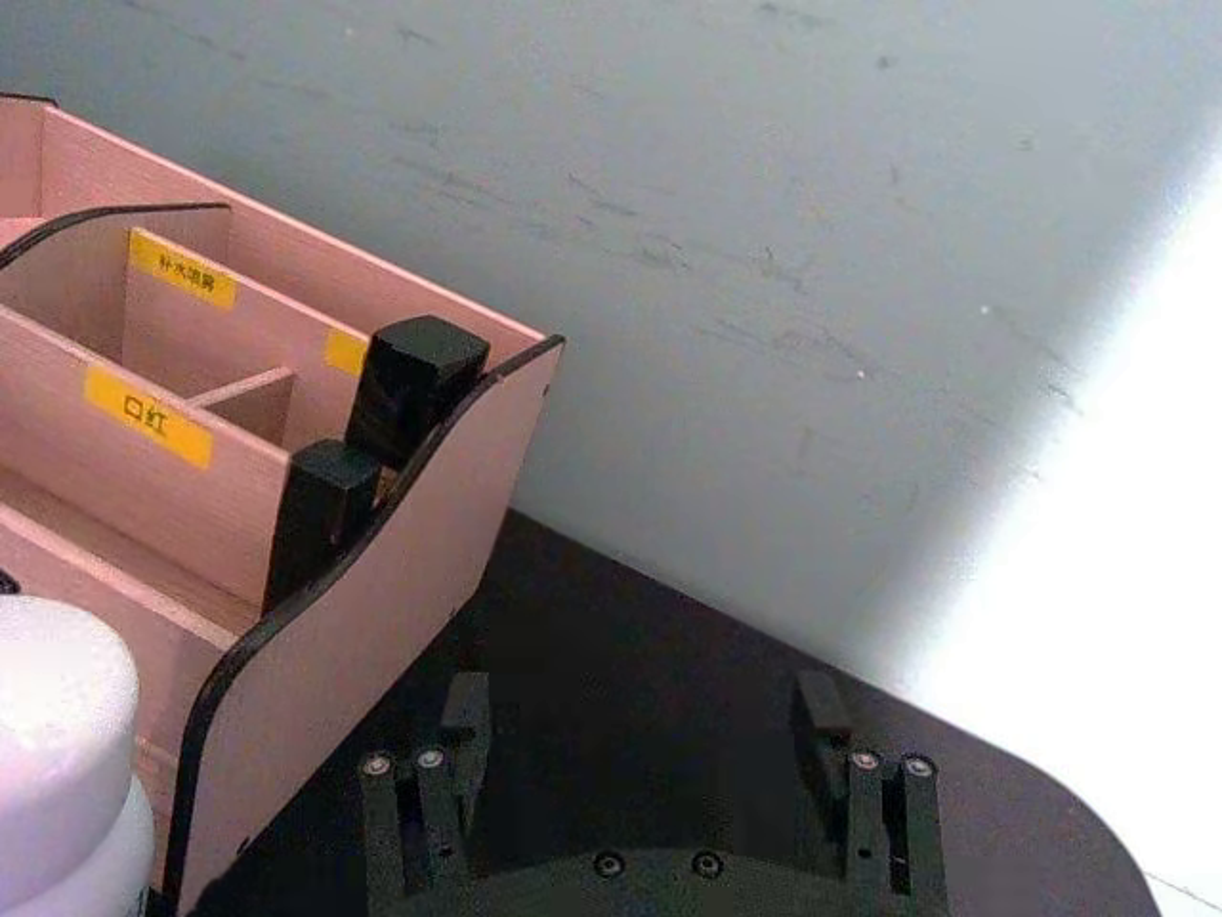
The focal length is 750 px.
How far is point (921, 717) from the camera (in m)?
0.420
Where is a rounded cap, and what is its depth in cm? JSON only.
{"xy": [60, 763], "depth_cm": 9.1}
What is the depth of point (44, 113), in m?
0.345
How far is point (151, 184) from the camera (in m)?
0.341
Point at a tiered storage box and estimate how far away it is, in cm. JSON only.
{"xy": [361, 593], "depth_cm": 22.3}
